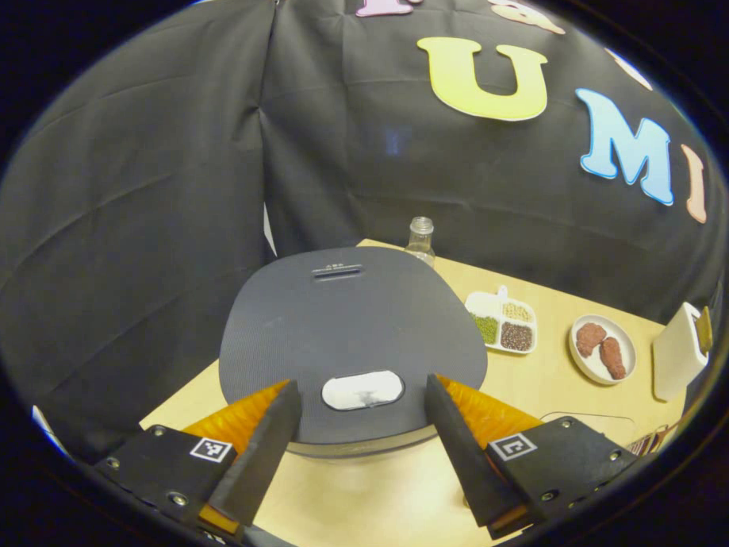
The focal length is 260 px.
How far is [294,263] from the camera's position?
290mm

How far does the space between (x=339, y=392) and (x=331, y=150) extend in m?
0.76

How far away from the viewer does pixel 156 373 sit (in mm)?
605

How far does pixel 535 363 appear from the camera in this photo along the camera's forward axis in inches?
15.54

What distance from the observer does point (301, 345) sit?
0.637 feet

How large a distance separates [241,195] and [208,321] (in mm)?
513

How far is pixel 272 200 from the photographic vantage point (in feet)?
2.85

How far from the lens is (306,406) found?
0.15 metres

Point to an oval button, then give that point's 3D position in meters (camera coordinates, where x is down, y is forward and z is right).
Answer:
[362, 390], at (0.093, 0.161, -0.001)

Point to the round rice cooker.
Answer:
(349,334)

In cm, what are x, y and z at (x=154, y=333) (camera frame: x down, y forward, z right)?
(21.7, 59.5, -68.8)

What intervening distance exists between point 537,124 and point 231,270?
107.2cm

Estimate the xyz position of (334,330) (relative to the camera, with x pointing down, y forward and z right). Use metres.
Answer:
(0.055, 0.209, -0.026)

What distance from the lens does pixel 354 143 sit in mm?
663

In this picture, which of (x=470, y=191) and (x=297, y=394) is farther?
(x=470, y=191)

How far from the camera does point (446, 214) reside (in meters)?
0.68

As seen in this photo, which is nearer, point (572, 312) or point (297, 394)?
point (297, 394)

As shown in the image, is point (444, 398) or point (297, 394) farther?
point (297, 394)

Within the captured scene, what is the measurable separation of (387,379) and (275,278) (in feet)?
0.56
